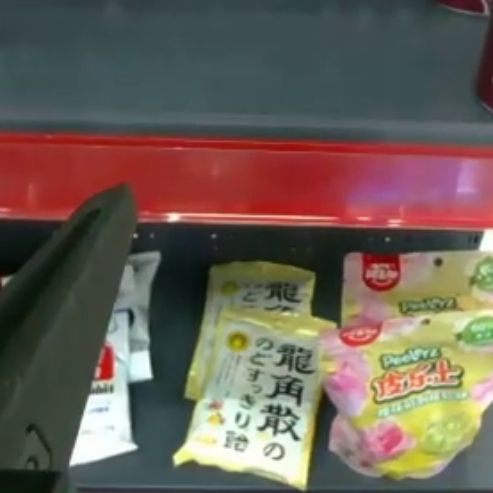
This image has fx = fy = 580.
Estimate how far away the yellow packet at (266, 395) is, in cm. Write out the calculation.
Real span ~ 11.8 cm
Edges: (207, 384), (318, 405)
Span in the image = sqrt((318 - 207)**2 + (405 - 384)**2) = 113 px
Depth = focal length * real span / span in the image = 580 * 11.8 / 113 = 60.6 cm
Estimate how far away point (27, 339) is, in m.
0.084
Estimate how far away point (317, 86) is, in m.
0.286
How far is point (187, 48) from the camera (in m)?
0.314
